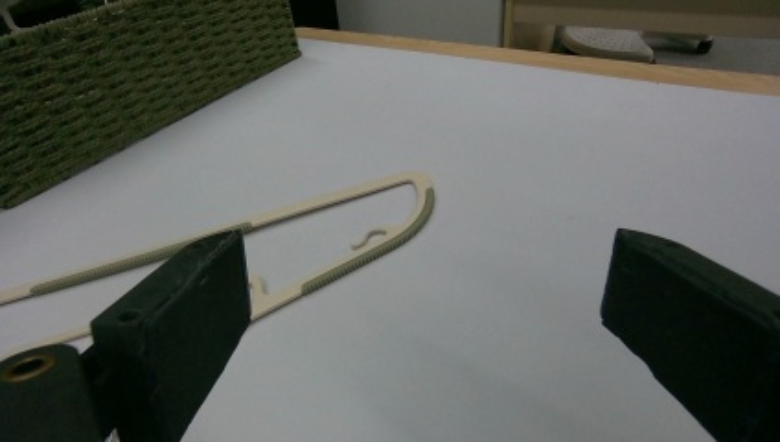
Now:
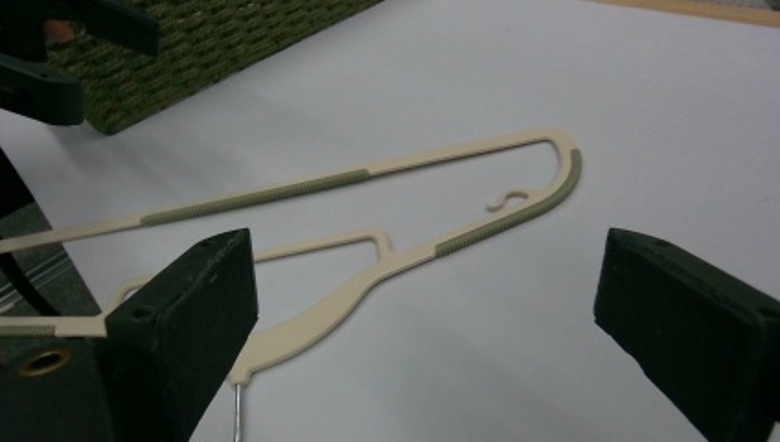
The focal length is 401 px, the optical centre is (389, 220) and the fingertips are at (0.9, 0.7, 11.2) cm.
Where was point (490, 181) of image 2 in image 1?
[356, 222]
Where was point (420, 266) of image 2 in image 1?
[288, 304]
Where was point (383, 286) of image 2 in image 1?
[254, 326]
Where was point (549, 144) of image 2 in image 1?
[410, 185]
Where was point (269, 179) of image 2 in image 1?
[160, 239]
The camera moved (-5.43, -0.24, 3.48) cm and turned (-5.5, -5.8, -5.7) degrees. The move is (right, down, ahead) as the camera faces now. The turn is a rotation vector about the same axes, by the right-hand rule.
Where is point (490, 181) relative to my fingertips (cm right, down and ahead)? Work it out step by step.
In image 1: (356, 222)
Lens distortion: small
With the camera's turn undone = (356, 222) rotated by (5.5, 5.8, 5.7) degrees = (398, 182)
Parallax in x = 398 - 490 = -92 px
Pixels from centre = 398 - 389 = 9 px
Depth = (focal length * move right - pixels from centre * move ahead) / parallax = (401 * (-5.43) - 9 * 3.48) / (-92) = (-2177.43 - 31.32) / (-92) = -2208.75 / (-92) = 24.0 cm
Right of the camera = (x - centre x) * depth / focal length = (490 - 389) * 24.0 / 401 = 6.0 cm
Down from the camera = (y - centre y) * depth / focal length = (181 - 220) * 24.0 / 401 = -2.3 cm
From the fingertips = (right, down, depth) - fingertips = (6.0, -2.3, 24.0) - (0.9, 0.7, 11.2) = (5.1, -3.0, 12.8) cm
Would closing now pinch that exact spot? no
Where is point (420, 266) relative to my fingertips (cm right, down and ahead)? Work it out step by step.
In image 1: (288, 304)
Lens distortion: small
With the camera's turn undone = (288, 304) rotated by (5.5, 5.8, 5.7) degrees = (326, 255)
Parallax in x = 326 - 420 = -94 px
Pixels from centre = 326 - 389 = -63 px
Depth = (focal length * move right - pixels from centre * move ahead) / parallax = (401 * (-5.43) - (-63) * 3.48) / (-94) = (-2177.43 - (-219.24)) / (-94) = -1958.19 / (-94) = 20.8 cm
Right of the camera = (x - centre x) * depth / focal length = (420 - 389) * 20.8 / 401 = 1.6 cm
Down from the camera = (y - centre y) * depth / focal length = (266 - 220) * 20.8 / 401 = 2.4 cm
From the fingertips = (right, down, depth) - fingertips = (1.6, 2.4, 20.8) - (0.9, 0.7, 11.2) = (0.7, 1.7, 9.6) cm
Would closing now pinch that exact spot? no
